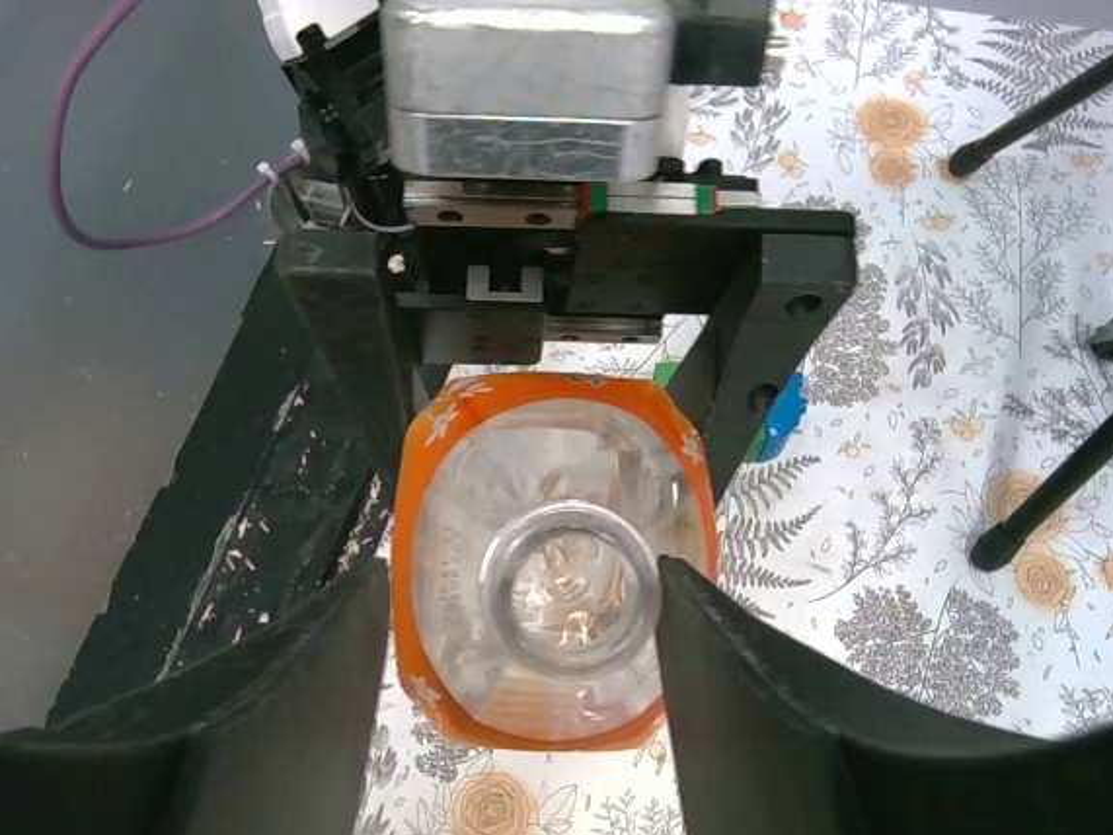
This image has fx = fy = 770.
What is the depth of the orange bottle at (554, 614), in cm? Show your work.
Real size ~ 8.6 cm
Edges: (554, 375), (554, 750)
Apparent size = 750 - 375 = 375 px
Distance = focal length * real size / apparent size = 770 * 8.6 / 375 = 17.7 cm
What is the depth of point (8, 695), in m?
0.424
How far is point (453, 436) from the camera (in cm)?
17.5
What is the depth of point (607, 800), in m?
0.377
